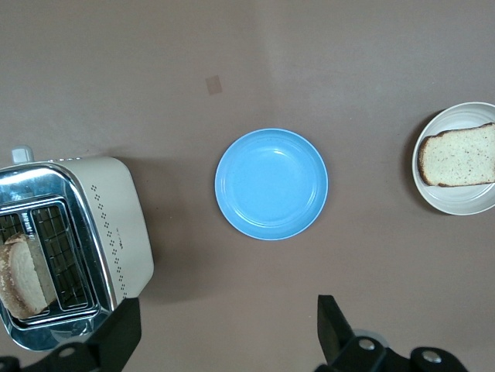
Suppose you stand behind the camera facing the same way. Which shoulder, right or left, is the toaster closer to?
left
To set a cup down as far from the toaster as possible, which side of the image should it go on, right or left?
right
